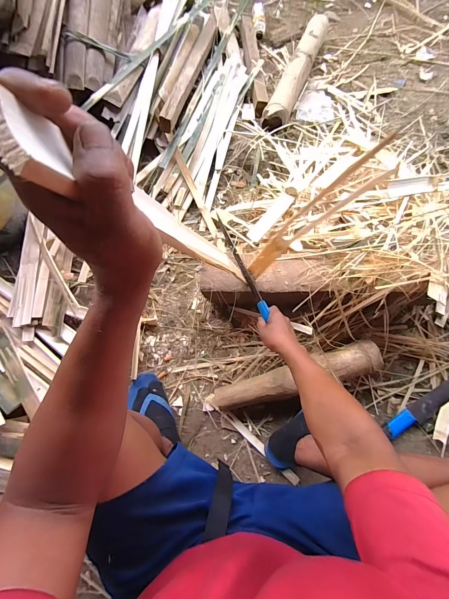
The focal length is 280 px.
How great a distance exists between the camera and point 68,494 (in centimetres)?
24.6

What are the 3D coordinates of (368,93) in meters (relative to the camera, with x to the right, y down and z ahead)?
(0.568, -0.813, 1.104)

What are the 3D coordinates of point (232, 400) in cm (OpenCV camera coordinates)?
(2.0, 25.6, 70.6)

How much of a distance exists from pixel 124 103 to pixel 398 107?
3.370 ft

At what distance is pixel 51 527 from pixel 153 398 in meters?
0.515

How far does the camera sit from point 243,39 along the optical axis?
3.951ft

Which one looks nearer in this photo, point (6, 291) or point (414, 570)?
point (414, 570)

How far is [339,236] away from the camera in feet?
2.296

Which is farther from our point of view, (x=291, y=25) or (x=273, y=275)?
(x=291, y=25)

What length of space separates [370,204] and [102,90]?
907mm

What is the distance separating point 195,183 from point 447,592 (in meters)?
0.991

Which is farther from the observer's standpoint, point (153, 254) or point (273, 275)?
point (273, 275)

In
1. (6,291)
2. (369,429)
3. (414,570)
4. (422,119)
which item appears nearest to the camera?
(414,570)

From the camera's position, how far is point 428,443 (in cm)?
72.3

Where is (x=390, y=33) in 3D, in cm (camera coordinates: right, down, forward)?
(77.9, -124.6, 130.8)

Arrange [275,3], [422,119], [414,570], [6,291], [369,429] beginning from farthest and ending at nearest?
1. [275,3]
2. [422,119]
3. [6,291]
4. [369,429]
5. [414,570]

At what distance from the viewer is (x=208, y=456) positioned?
2.392 feet

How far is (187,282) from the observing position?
87.3 cm

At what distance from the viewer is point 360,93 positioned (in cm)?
110.8

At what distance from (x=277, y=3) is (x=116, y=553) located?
2.112 metres

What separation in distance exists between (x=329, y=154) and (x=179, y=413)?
82.6 cm

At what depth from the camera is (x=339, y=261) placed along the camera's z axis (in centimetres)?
66.6

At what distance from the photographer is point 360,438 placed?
0.355 meters
